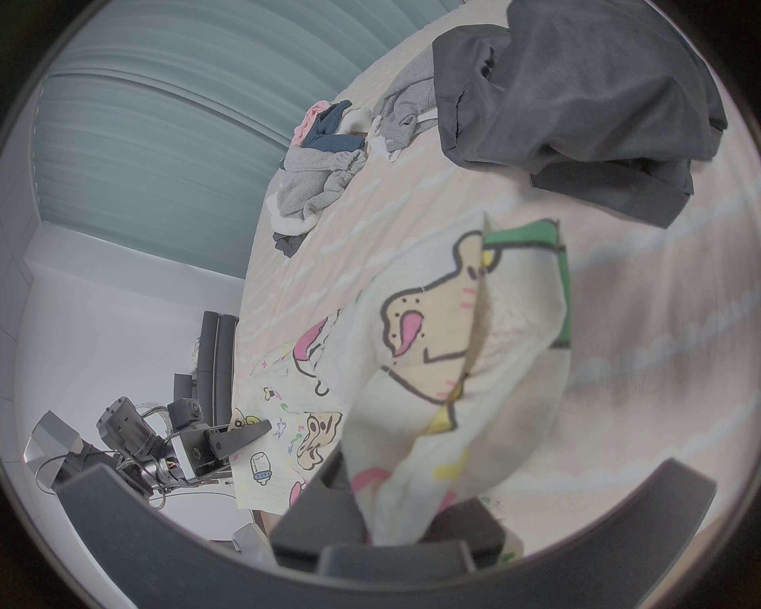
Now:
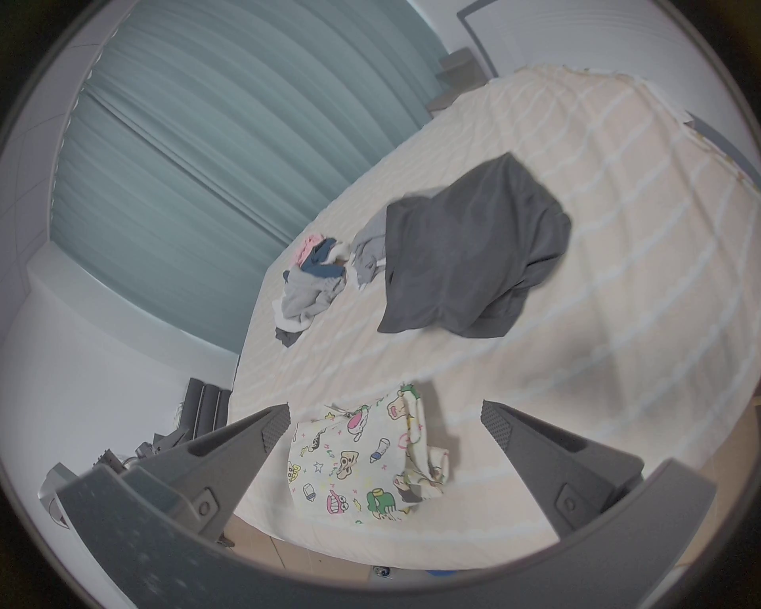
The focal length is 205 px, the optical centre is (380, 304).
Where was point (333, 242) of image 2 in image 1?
[347, 106]
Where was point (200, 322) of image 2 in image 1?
[207, 254]
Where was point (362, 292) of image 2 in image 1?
[395, 162]
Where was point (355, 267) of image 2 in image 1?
[382, 132]
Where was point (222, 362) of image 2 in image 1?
[234, 289]
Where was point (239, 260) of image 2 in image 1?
[238, 177]
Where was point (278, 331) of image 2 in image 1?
[277, 237]
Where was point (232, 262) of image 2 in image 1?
[231, 181]
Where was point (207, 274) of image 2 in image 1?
[205, 200]
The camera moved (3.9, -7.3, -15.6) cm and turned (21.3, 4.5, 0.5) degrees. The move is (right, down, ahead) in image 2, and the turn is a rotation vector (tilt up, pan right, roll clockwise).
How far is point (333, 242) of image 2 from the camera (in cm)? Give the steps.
In image 1: (347, 106)
Lens distortion: too large to triangulate
Depth ≈ 57.4 cm
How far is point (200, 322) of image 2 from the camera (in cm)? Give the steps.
In image 1: (207, 254)
Lens distortion: too large to triangulate
Depth ≈ 171.3 cm
